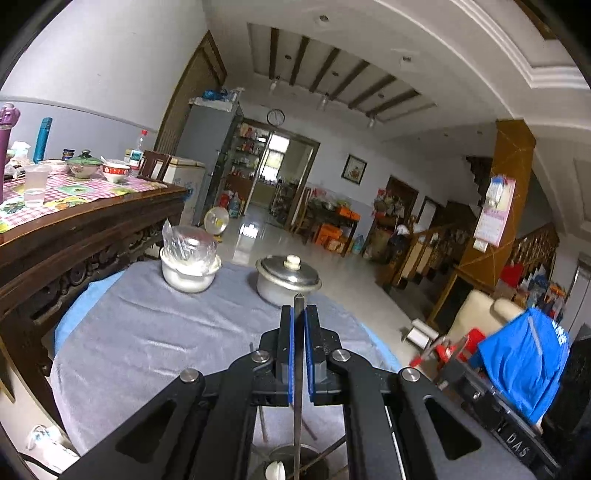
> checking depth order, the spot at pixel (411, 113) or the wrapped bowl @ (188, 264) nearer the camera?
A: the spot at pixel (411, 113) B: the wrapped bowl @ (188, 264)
B
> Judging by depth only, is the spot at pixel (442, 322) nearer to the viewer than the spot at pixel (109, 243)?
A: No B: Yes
A
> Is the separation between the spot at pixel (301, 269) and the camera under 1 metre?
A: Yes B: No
A
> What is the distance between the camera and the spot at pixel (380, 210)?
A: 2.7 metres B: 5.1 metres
B
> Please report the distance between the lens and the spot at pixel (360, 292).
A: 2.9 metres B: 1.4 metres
A
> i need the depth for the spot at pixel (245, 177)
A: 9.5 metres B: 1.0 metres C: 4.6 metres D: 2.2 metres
C
